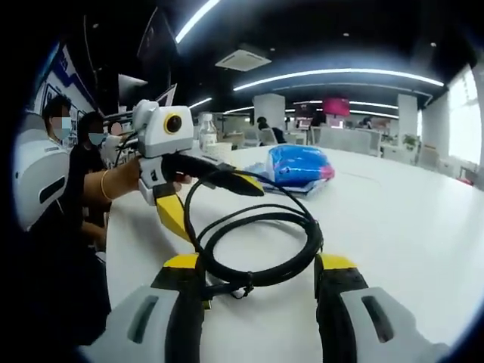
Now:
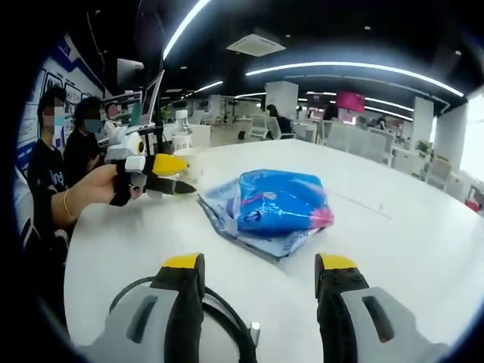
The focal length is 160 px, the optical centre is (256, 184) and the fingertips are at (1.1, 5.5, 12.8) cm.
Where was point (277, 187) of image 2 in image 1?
[295, 155]
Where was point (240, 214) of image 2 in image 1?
[275, 171]
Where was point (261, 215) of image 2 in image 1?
[289, 169]
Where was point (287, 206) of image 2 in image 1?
[303, 166]
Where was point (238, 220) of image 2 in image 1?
[275, 174]
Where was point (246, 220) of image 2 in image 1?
[281, 173]
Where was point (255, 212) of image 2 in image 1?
[286, 168]
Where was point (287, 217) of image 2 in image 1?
[304, 171]
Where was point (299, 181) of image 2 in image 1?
[307, 151]
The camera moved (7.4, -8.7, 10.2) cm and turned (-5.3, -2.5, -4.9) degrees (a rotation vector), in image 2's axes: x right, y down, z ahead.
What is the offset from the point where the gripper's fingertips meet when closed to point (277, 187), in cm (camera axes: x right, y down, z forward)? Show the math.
Match in image 1: (295, 155)
Lens distortion: small
Corrected for the turn = (295, 155) rotated by (5.3, 2.5, 4.9) degrees = (306, 143)
Disparity in y = 143 − 187 = -44 px
Pixels from centre = 143 − 184 = -41 px
Depth = (focal length × move down − pixels from centre × move ahead) ÷ disparity = (160 × (-8.7) − (-41) × 10.2) ÷ (-44) = (-1392 − (-418.2)) ÷ (-44) = -973.8 ÷ (-44) = 22.1 cm
Right of the camera = (x − centre x) × depth ÷ focal length = (277 − 256) × 22.1 ÷ 160 = 2.9 cm
Down from the camera = (y − centre y) × depth ÷ focal length = (187 − 184) × 22.1 ÷ 160 = 0.4 cm
From the fingertips = (right, down, depth) − fingertips = (2.9, 0.4, 22.1) − (1.1, 5.5, 12.8) = (1.8, -5.1, 9.3) cm
Would closing now pinch that exact spot? no
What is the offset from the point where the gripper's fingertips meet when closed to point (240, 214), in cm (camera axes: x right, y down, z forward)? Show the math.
Match in image 1: (275, 171)
Lens distortion: small
Corrected for the turn = (275, 171) rotated by (5.3, 2.5, 4.9) degrees = (284, 158)
Disparity in y = 158 − 214 = -56 px
Pixels from centre = 158 − 184 = -26 px
Depth = (focal length × move down − pixels from centre × move ahead) ÷ disparity = (160 × (-8.7) − (-26) × 10.2) ÷ (-56) = (-1392 − (-265.2)) ÷ (-56) = -1126.8 ÷ (-56) = 20.1 cm
Right of the camera = (x − centre x) × depth ÷ focal length = (240 − 256) × 20.1 ÷ 160 = -2.0 cm
Down from the camera = (y − centre y) × depth ÷ focal length = (214 − 184) × 20.1 ÷ 160 = 3.8 cm
From the fingertips = (right, down, depth) − fingertips = (-2.0, 3.8, 20.1) − (1.1, 5.5, 12.8) = (-3.1, -1.7, 7.3) cm
Would closing now pinch that exact spot? no
